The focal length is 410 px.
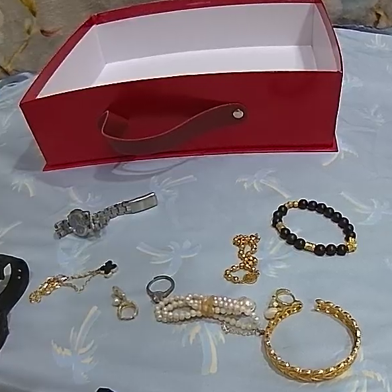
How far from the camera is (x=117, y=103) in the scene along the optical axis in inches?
15.52

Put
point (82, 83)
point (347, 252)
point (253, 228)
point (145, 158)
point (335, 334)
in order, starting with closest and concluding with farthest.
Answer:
point (335, 334), point (347, 252), point (253, 228), point (145, 158), point (82, 83)

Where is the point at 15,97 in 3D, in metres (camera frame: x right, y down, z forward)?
(-0.318, -0.180, 0.654)

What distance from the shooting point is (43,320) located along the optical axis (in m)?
0.28

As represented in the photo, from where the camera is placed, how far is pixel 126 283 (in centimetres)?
29.8

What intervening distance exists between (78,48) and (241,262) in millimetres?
408

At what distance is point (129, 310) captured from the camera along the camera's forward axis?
0.28m

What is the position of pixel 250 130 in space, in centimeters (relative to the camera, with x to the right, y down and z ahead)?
(5.2, -6.6, 40.3)

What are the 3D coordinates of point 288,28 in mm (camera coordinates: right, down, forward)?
(121, -248, 556)

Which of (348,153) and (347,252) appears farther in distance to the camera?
(348,153)

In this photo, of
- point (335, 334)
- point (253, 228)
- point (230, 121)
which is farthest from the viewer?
point (230, 121)

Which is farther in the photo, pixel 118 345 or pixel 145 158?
pixel 145 158

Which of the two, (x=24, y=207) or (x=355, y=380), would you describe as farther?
(x=24, y=207)

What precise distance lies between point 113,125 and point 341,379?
303 mm

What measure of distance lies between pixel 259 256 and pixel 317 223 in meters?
0.06

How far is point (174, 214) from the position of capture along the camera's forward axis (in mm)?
356

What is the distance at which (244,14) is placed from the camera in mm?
549

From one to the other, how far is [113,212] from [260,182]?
0.14 meters

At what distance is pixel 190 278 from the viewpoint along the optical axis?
29.2cm

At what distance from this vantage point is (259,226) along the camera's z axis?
0.33 meters

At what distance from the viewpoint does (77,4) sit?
0.64 metres

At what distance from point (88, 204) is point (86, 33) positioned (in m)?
0.30

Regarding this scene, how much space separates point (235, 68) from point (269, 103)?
0.19 metres
